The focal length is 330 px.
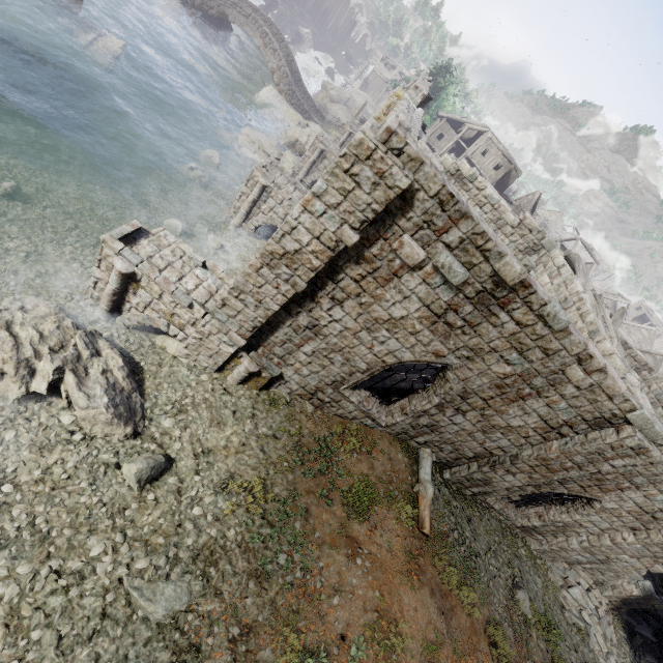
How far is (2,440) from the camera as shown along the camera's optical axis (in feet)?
24.5

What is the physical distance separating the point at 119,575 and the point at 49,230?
38.2 ft

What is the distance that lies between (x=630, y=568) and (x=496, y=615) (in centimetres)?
800

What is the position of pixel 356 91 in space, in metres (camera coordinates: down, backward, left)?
(-44.04, -60.88, -4.66)

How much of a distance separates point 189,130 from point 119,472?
22.9 metres

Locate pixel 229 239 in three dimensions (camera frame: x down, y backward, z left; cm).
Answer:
(-474, -1716, 528)

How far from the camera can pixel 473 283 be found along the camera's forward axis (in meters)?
7.26

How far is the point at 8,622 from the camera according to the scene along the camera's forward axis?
5.86 m

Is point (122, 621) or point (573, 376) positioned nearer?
point (122, 621)

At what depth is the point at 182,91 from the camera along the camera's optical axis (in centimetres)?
2559

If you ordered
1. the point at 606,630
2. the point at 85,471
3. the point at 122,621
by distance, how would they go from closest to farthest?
1. the point at 122,621
2. the point at 85,471
3. the point at 606,630

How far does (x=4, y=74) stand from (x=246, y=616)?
24.2 m

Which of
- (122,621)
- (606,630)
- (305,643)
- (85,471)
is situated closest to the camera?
(122,621)

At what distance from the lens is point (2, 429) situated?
7.57m

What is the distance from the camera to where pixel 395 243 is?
7.13 metres

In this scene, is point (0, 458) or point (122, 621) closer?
point (122, 621)

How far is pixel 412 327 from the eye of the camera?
8.34 m

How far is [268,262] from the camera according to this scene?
7871 mm

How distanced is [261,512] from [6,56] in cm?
2425

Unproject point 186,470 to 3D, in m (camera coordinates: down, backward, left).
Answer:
(3.61, -8.58, 3.74)

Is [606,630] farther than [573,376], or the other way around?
[606,630]

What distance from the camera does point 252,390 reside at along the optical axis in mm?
11078

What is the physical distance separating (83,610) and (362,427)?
25.6ft
